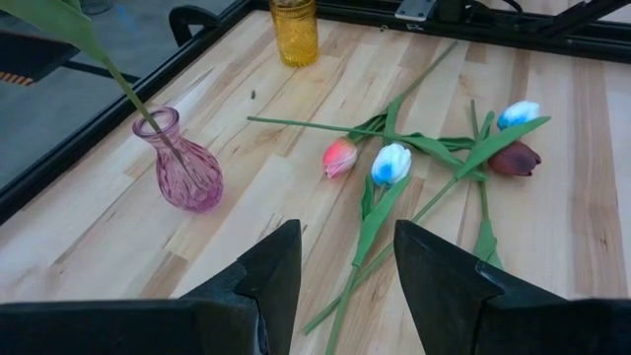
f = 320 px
[INFO] Euclidean distance to the purple vase located at (181,165) from fingertips: 226 mm
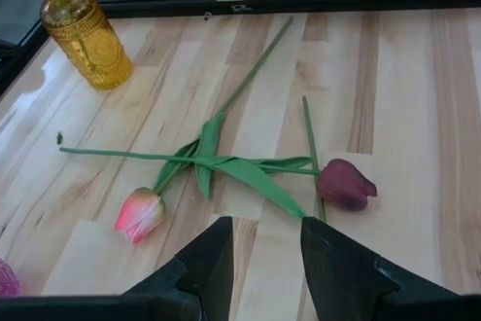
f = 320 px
[INFO] Euclidean distance to the dark red tulip located at (346,183) from fingertips: 153 mm
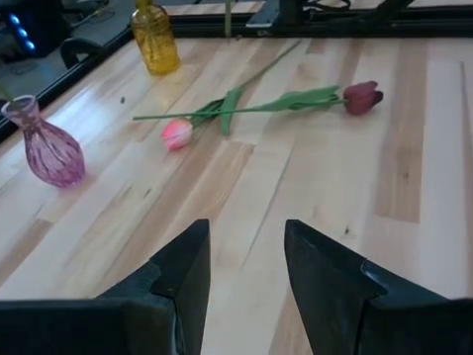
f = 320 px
[INFO] Euclidean distance to the loose pink tulip located at (177,133) from fingertips: 303 mm
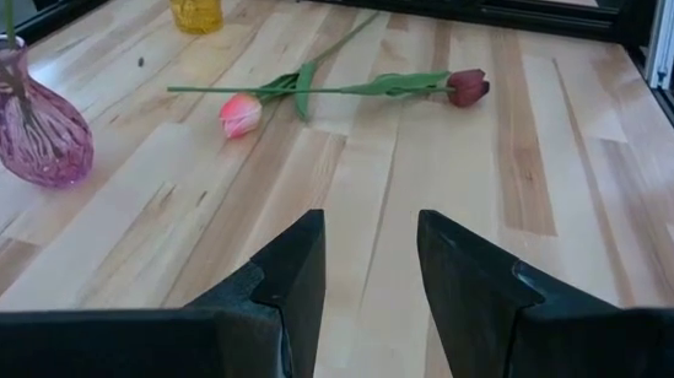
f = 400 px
[INFO] Euclidean distance to the pink vase located at (30,120) from fingertips: 277 mm
